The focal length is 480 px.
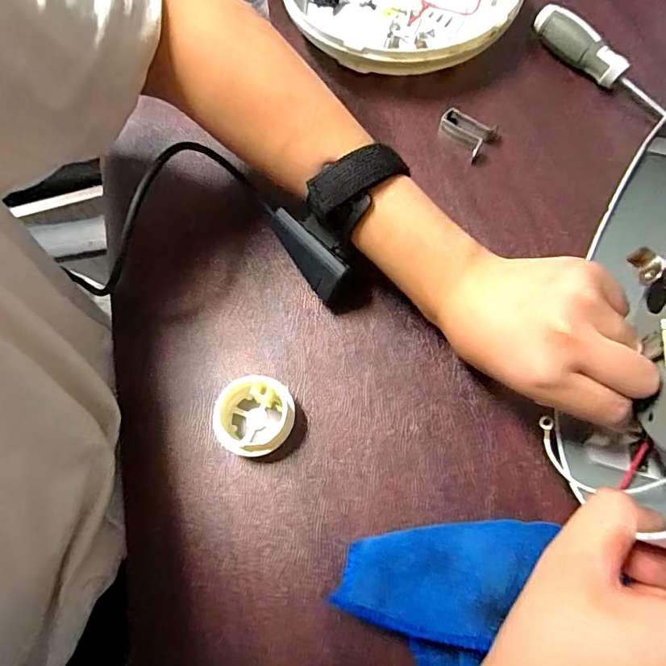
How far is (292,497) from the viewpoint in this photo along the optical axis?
285mm

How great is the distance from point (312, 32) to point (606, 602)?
417 mm

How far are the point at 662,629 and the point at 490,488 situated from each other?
0.435 ft

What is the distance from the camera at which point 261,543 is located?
0.275 metres

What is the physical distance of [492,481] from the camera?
0.285 meters

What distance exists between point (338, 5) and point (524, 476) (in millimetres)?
433

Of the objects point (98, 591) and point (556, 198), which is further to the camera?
point (556, 198)

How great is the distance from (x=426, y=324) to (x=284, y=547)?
0.544 feet

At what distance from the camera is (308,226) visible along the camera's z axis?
0.314 metres

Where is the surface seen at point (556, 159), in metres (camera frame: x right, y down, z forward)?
(0.178, -0.138, 0.382)

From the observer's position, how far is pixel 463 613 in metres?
0.238

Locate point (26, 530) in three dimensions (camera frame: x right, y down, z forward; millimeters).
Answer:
(-142, 91, 222)

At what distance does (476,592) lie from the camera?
244 mm

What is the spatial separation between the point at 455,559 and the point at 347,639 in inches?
2.83

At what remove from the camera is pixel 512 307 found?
24.5cm

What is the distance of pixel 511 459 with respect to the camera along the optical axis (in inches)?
11.42

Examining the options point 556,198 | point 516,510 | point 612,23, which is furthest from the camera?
point 612,23

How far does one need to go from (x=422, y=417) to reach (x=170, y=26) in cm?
26.5

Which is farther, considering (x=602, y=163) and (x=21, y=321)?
(x=602, y=163)

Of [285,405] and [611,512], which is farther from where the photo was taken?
[285,405]

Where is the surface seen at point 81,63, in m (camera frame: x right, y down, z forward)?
(-0.129, -0.139, 0.247)

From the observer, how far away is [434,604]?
0.243m

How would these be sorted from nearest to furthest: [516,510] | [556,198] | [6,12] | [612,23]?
[6,12], [516,510], [556,198], [612,23]
